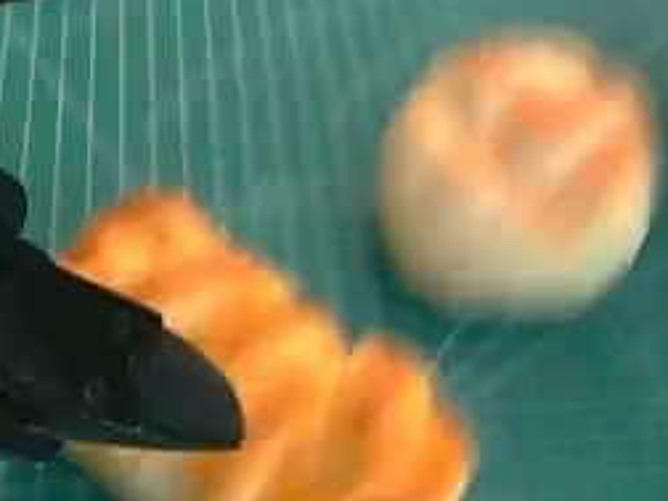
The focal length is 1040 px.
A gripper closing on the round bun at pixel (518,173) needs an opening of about 7.4 cm.
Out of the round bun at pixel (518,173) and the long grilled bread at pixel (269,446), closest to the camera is the long grilled bread.
